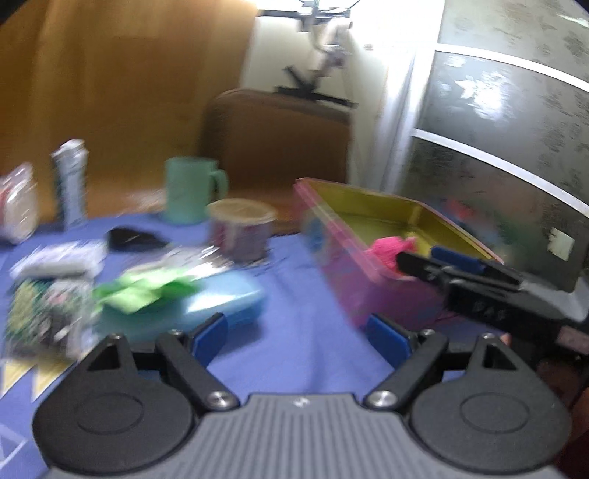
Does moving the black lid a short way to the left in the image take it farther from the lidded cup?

yes

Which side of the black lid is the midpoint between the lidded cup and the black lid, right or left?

right

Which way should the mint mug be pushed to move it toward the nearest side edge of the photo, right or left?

left

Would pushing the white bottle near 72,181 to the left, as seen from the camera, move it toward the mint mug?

no

